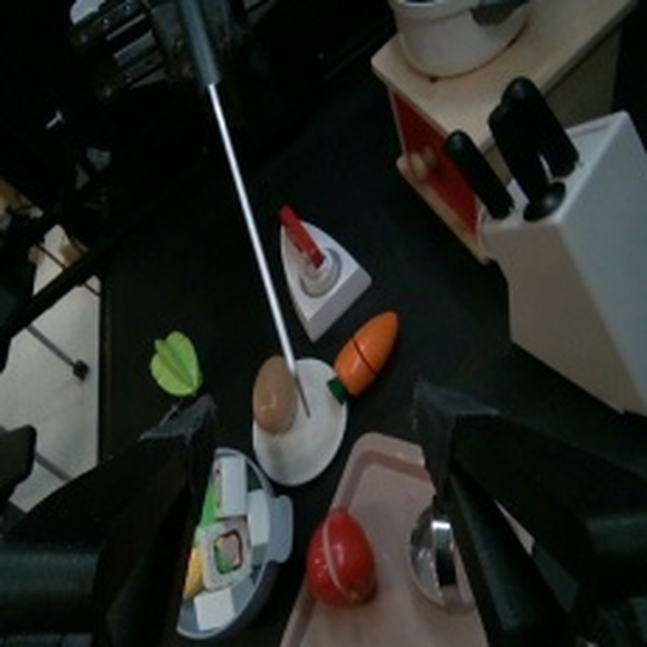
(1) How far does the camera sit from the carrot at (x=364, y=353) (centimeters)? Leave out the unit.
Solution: 40.1
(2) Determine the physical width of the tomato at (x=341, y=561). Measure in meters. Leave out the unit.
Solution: 0.048
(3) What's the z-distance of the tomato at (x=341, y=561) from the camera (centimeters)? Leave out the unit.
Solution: 32.2
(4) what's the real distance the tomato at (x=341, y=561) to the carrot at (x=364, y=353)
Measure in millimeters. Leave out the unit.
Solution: 142
